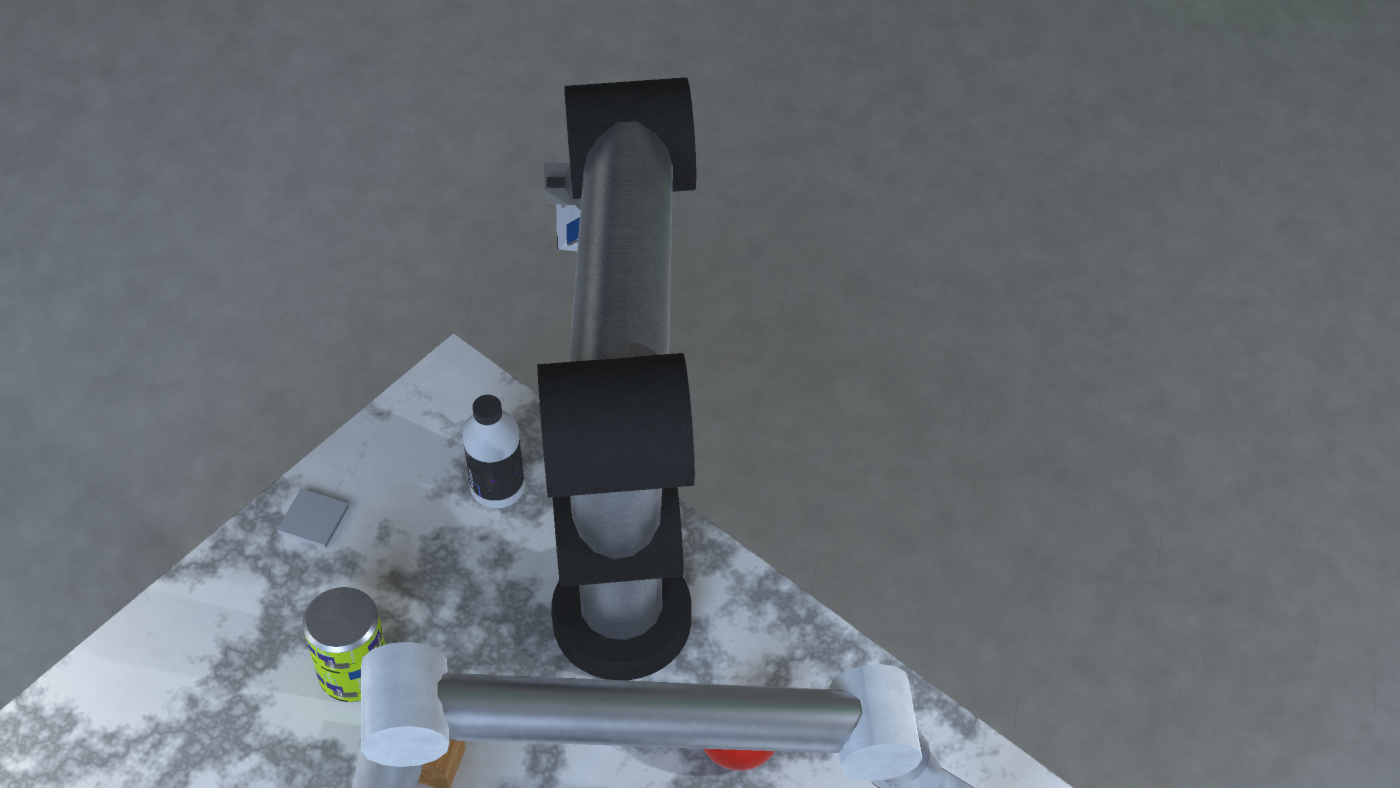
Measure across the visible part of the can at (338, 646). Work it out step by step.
Real span ≈ 7.1 cm
Endpoints: (311, 654), (382, 634)
Span in pixels = √((382 - 311)² + (654 - 634)²) = 74 px
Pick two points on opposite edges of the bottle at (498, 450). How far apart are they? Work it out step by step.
Real span ≈ 5.7 cm
Endpoints: (465, 454), (520, 448)
Span in pixels = √((520 - 465)² + (454 - 448)²) = 55 px
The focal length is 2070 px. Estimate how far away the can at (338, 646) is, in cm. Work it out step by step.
Depth = focal length × real span / span in pixels = 2070 × 7.1 / 74 = 198.6 cm
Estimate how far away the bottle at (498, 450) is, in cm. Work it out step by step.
Depth = focal length × real span / span in pixels = 2070 × 5.7 / 55 = 214.5 cm
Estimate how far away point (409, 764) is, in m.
1.604
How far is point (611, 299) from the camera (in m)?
1.747
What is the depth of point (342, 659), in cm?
202.1
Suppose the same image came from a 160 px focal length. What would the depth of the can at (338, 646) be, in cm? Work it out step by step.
Depth = focal length × real span / span in pixels = 160 × 7.1 / 74 = 15.4 cm
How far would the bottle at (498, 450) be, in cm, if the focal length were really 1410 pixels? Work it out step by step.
Depth = focal length × real span / span in pixels = 1410 × 5.7 / 55 = 146.1 cm
